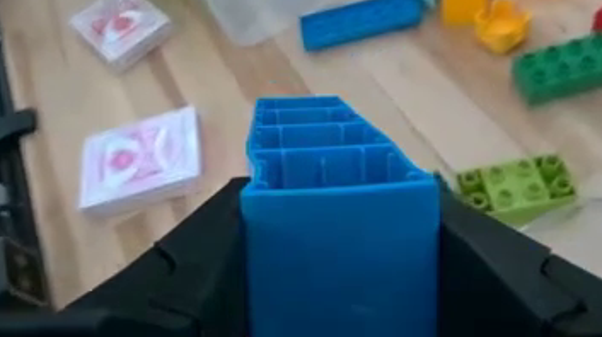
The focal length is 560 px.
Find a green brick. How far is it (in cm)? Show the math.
Position in the image: (580, 65)
Edge pixels: (563, 43), (576, 93)
Apparent size = √((576 - 563)² + (93 - 43)²) = 52 px
Actual size ≈ 3.5 cm
Depth = focal length · actual size / apparent size = 560 · 3.5 / 52 = 37.7 cm
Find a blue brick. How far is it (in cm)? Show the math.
Position in the image: (391, 12)
Edge pixels: (302, 34), (421, 4)
Apparent size = √((421 - 302)² + (34 - 4)²) = 123 px
Actual size ≈ 10.0 cm
Depth = focal length · actual size / apparent size = 560 · 10.0 / 123 = 45.5 cm
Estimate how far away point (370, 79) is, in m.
0.430
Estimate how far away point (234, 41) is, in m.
0.489
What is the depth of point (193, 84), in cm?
47.4
